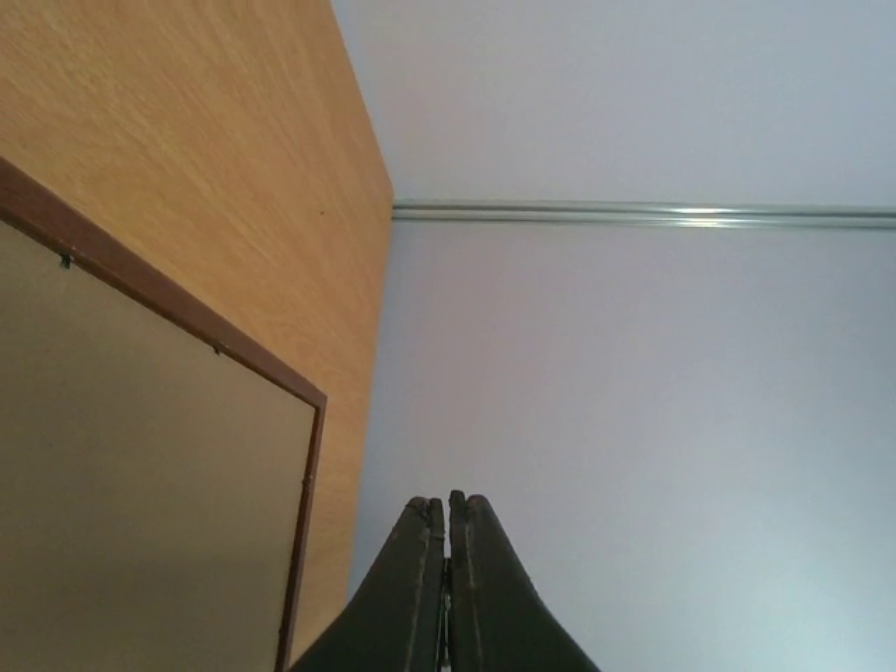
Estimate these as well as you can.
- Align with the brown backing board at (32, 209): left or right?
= left
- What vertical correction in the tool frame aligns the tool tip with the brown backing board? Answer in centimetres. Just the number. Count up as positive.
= 2.3
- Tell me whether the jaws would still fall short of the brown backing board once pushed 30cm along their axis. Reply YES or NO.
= NO
